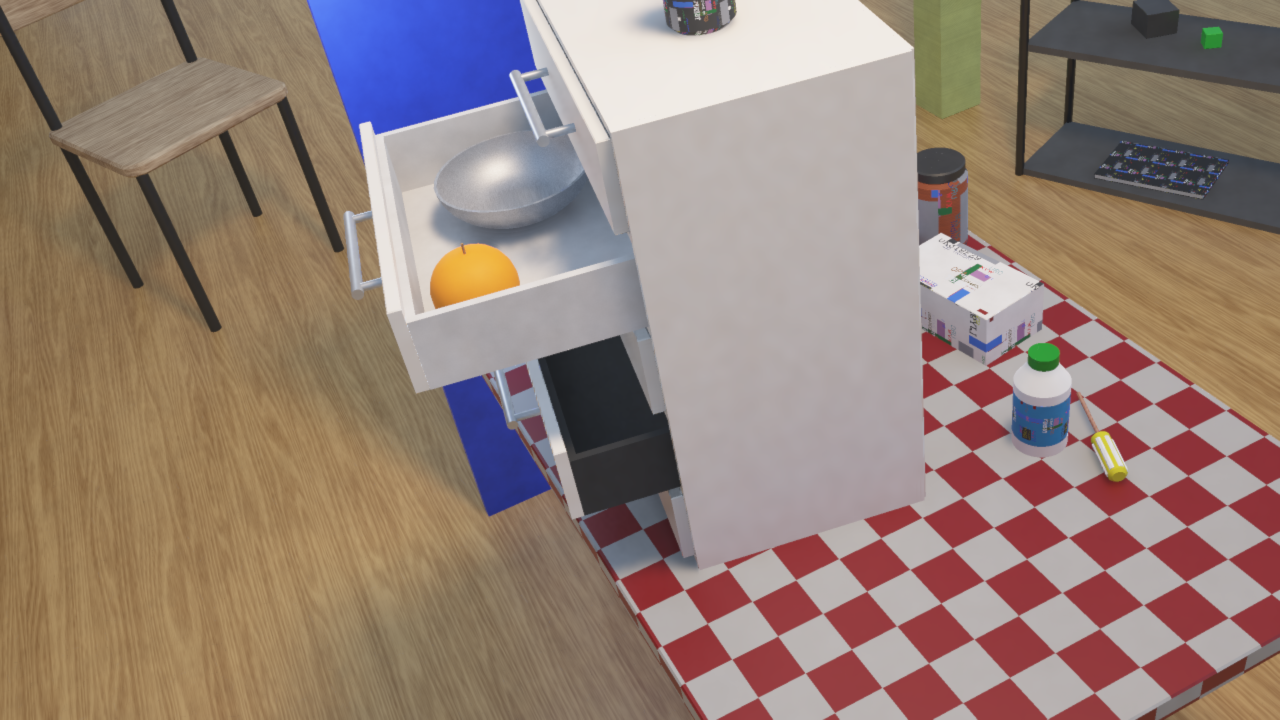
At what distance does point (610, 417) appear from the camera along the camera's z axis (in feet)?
4.05

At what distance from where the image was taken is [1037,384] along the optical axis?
118.9 cm

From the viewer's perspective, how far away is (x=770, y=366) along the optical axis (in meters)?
1.06

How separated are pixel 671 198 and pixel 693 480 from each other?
30.2cm

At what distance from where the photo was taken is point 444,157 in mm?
1270

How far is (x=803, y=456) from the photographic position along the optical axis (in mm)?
1140

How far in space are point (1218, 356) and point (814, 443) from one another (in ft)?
4.69

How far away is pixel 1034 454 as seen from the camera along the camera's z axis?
123.8 centimetres

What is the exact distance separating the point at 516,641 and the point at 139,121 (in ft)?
5.29

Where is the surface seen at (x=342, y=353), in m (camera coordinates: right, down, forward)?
(-0.676, -0.015, 2.715)

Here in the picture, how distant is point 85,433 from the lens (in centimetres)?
263.9

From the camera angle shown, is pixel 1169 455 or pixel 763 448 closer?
pixel 763 448

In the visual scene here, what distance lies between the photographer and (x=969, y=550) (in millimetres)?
1158

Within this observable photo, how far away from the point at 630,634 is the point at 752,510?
0.85 meters

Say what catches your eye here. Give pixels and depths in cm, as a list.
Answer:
- jar (942, 194): 147.6 cm
- box (976, 300): 135.0 cm

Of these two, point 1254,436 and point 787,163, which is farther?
point 1254,436

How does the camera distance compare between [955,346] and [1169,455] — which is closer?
[1169,455]

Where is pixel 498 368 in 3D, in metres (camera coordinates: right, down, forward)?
(-0.120, 0.007, 1.011)
